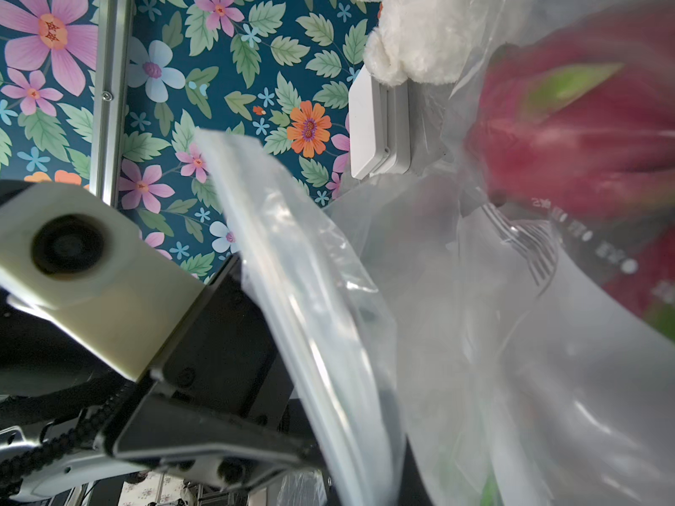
Between the surface at x=394, y=403 and the surface at x=231, y=85, which is nearer the lens?
A) the surface at x=231, y=85
B) the surface at x=394, y=403
B)

Quick one: depth of the surface at x=329, y=136?
A) 24 inches
B) 49 inches
C) 98 inches
D) 12 inches
A)

Give me the range from the camera to the surface at x=133, y=103.
A) 6 inches
B) 21 inches
C) 3 inches
D) 11 inches
B)

Estimate depth: the surface at x=205, y=90.
A) 10 inches
B) 14 inches
C) 21 inches
C)

